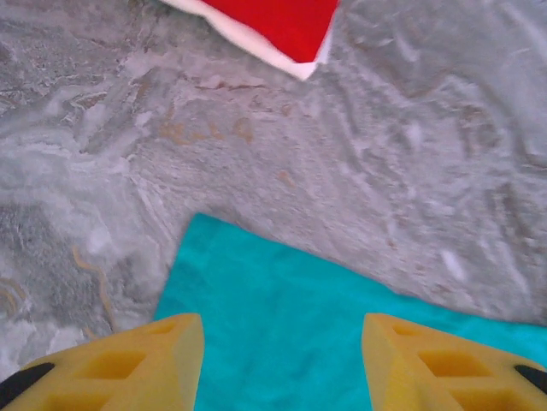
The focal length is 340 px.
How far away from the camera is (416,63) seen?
0.27m

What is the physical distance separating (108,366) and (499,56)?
0.38 metres

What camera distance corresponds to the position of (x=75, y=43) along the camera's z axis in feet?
0.62

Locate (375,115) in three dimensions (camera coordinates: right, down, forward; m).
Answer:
(0.075, -0.069, 0.255)

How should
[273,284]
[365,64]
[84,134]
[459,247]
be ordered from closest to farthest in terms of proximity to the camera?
1. [84,134]
2. [273,284]
3. [365,64]
4. [459,247]

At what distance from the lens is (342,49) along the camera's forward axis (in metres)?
0.25

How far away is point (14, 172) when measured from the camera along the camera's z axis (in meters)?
0.18

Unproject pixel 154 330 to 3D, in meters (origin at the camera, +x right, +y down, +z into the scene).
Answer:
(-0.029, 0.029, 0.078)

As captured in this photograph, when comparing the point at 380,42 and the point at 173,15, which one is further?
the point at 380,42

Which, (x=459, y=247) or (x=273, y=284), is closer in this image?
(x=273, y=284)

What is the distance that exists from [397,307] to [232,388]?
5.09 inches

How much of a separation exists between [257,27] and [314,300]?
0.553 ft

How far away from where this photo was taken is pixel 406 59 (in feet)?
0.88

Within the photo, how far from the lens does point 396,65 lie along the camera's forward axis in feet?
0.87

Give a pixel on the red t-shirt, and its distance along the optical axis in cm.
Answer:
[279,21], 17.1 cm

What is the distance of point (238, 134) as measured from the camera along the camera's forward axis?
0.22m

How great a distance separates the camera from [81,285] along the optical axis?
0.18m

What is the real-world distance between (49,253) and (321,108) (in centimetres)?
19.2
